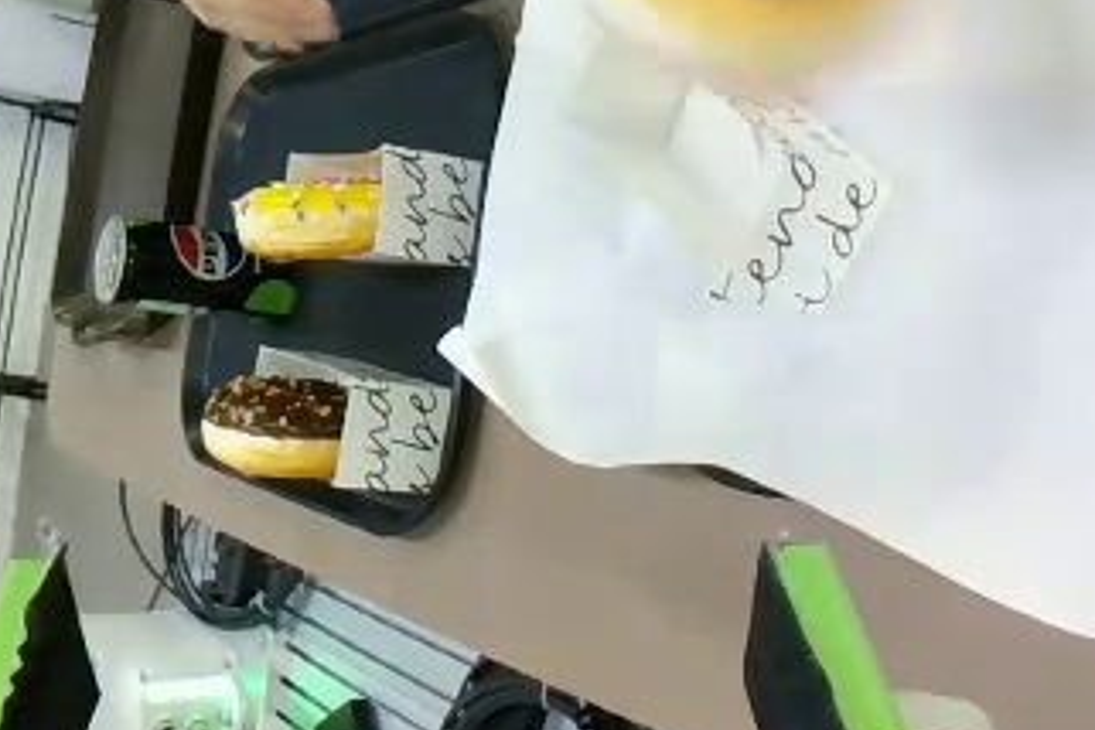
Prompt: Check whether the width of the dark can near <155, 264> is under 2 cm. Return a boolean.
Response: false

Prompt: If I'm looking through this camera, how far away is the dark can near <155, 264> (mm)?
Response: 681 mm

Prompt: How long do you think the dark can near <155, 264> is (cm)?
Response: 12 cm

